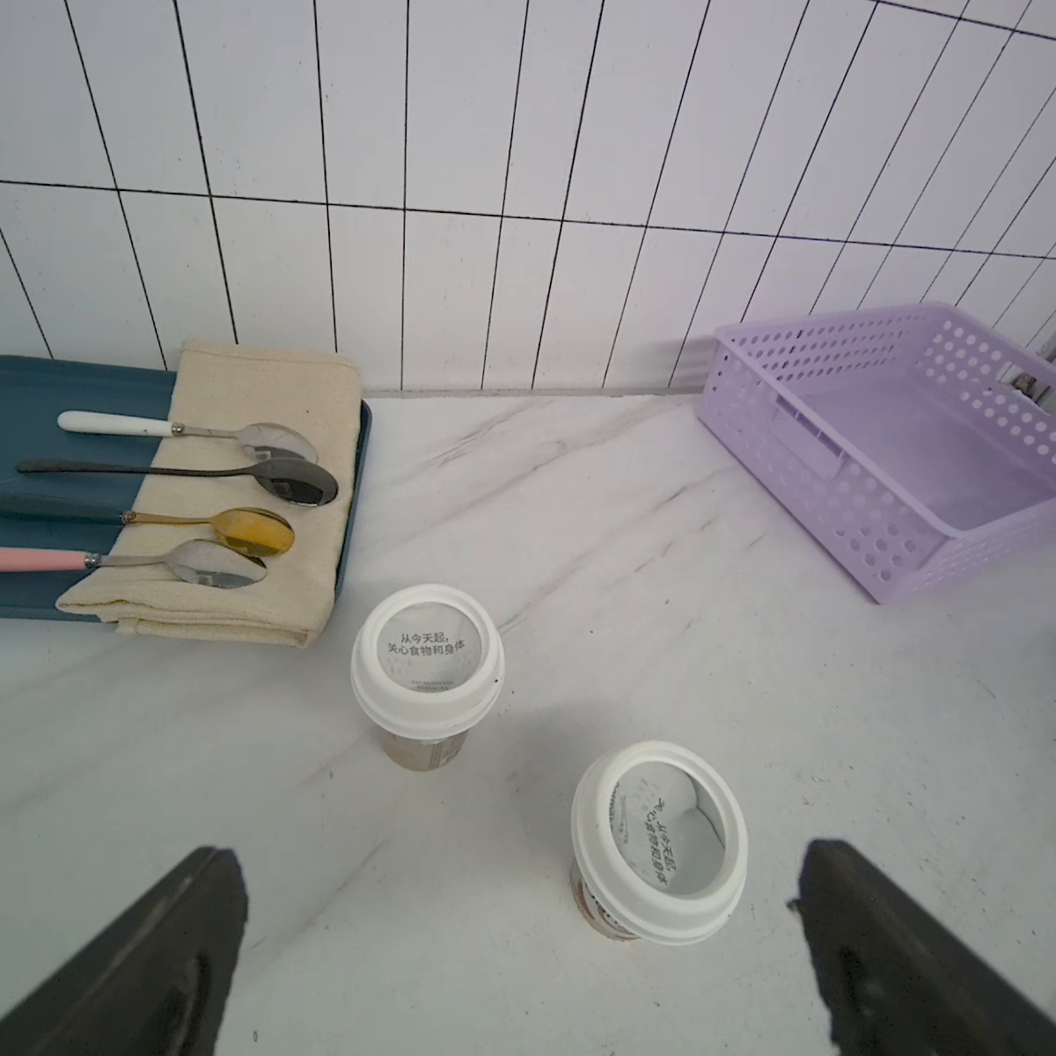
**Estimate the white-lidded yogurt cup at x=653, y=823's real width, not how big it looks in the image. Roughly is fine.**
Approximately 7 cm

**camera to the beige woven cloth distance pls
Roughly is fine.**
Approximately 45 cm

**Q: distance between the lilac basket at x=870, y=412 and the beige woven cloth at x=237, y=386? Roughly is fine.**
Approximately 61 cm

